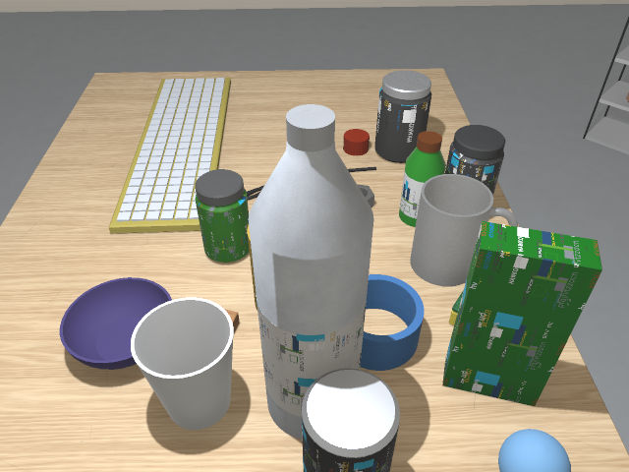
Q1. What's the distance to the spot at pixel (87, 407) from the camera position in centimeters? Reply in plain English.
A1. The distance from the camera to the spot at pixel (87, 407) is 52.9 centimetres.

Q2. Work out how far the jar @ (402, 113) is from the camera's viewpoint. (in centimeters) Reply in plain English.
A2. The jar @ (402, 113) has a depth from the camera of 78.3 centimetres.

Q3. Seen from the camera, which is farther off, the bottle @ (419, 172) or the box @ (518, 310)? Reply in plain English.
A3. Measured from the camera, the farther of the bottle @ (419, 172) and the box @ (518, 310) is the bottle.

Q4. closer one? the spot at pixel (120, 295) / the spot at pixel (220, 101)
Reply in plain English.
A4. In this photo, of the spot at pixel (120, 295) and the spot at pixel (220, 101), the one closer to the camera is the spot at pixel (120, 295).

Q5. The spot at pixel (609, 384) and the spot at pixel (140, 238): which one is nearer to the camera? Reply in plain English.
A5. Measured from the camera, the closer of the spot at pixel (609, 384) and the spot at pixel (140, 238) is the spot at pixel (140, 238).

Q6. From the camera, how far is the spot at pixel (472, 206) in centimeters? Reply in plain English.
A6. The spot at pixel (472, 206) has a depth from the camera of 64.8 centimetres.

